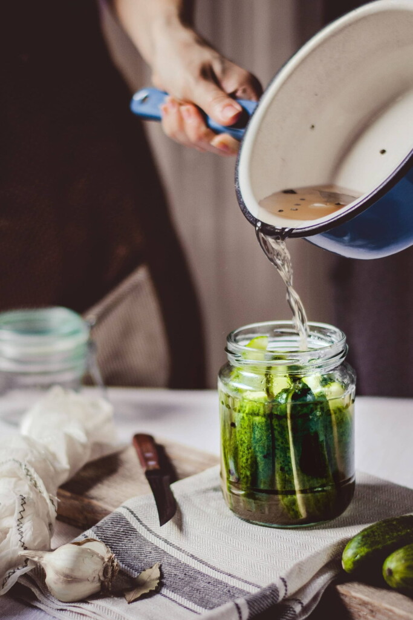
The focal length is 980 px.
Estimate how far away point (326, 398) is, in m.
0.655
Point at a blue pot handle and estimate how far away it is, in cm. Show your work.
Pixel: (156, 98)
Endpoints: (130, 102), (247, 122)
Apparent span = sqrt((247 - 130)^2 + (122 - 102)^2) = 119 px
Actual span: about 10.1 cm
Depth = focal length * actual span / apparent span = 980 * 10.1 / 119 = 83.2 cm
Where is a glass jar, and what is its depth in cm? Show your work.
Pixel: (286, 425)
Endpoints: (285, 321), (288, 525)
Apparent span = sqrt((288 - 285)^2 + (525 - 321)^2) = 204 px
Actual span: about 13.8 cm
Depth = focal length * actual span / apparent span = 980 * 13.8 / 204 = 66.3 cm
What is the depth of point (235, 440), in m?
0.670
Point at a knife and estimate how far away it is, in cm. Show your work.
Pixel: (156, 475)
Endpoints: (141, 433), (170, 518)
Apparent span = sqrt((170 - 141)^2 + (518 - 433)^2) = 90 px
Actual span: about 6.9 cm
Depth = focal length * actual span / apparent span = 980 * 6.9 / 90 = 75.1 cm
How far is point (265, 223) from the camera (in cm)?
65.7
